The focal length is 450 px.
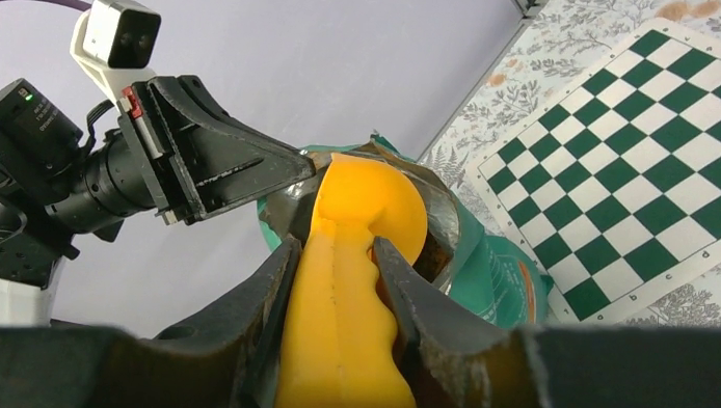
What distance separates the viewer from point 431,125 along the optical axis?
0.90 metres

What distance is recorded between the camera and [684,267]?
45.1 centimetres

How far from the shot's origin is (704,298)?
1.400ft

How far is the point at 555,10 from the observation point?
78.8cm

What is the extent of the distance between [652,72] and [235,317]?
0.67 m

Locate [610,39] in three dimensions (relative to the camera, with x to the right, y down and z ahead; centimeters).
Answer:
(36.4, -24.0, 66.4)

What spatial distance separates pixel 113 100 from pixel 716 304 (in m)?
0.53

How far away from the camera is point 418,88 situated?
2.871ft

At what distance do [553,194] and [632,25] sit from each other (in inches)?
11.33

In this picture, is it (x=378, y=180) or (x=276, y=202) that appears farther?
(x=276, y=202)

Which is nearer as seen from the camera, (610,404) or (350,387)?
(610,404)

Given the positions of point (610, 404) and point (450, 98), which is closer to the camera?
point (610, 404)

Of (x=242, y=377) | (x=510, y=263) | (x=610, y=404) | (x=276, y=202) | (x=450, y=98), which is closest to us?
(x=610, y=404)

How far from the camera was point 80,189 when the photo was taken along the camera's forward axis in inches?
12.53

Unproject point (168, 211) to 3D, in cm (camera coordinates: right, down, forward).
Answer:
(-13.1, 0.5, 29.9)

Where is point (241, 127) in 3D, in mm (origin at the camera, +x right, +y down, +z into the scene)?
(-84, -54, 310)

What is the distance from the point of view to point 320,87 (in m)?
0.79

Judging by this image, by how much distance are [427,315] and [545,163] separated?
60.1 centimetres

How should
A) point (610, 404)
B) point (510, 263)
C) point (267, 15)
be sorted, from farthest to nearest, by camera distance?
point (267, 15), point (510, 263), point (610, 404)

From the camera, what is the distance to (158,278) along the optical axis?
80.5 cm

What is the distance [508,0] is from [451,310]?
939 mm

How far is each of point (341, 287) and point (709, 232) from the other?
487 mm

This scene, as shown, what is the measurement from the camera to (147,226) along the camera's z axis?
75.9 centimetres
